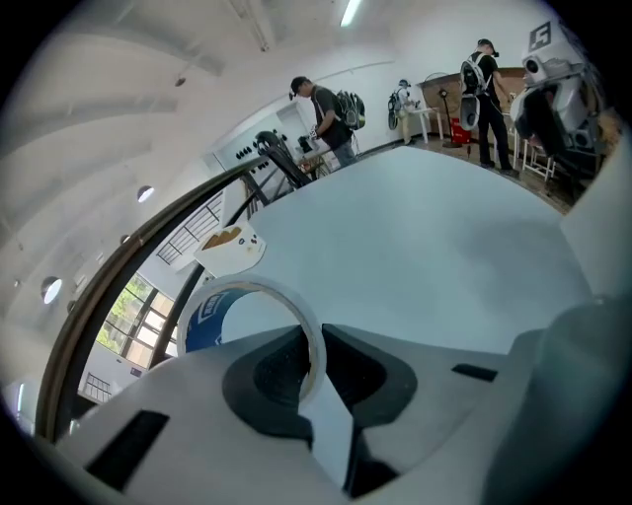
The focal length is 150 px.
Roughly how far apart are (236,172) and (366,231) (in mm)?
979

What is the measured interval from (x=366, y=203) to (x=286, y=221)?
0.794 feet

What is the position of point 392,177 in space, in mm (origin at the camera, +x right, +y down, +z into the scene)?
(218, -214, 367)

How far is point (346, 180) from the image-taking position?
0.48 meters

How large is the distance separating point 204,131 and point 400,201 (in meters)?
5.01

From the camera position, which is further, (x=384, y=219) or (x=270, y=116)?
(x=270, y=116)

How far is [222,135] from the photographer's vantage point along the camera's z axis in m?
3.07

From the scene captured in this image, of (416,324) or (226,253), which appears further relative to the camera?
(226,253)

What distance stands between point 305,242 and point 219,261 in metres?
0.22

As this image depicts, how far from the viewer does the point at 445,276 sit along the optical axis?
145 mm

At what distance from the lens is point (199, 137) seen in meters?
2.80

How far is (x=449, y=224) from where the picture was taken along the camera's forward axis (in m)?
0.19

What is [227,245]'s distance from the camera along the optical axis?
30.4 cm

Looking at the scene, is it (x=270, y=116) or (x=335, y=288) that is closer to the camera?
(x=335, y=288)

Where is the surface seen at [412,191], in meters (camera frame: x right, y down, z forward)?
(0.215, -0.135, 0.284)

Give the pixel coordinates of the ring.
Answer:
(204,324)

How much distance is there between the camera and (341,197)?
405 mm

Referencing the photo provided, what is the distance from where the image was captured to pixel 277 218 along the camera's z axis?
504 mm
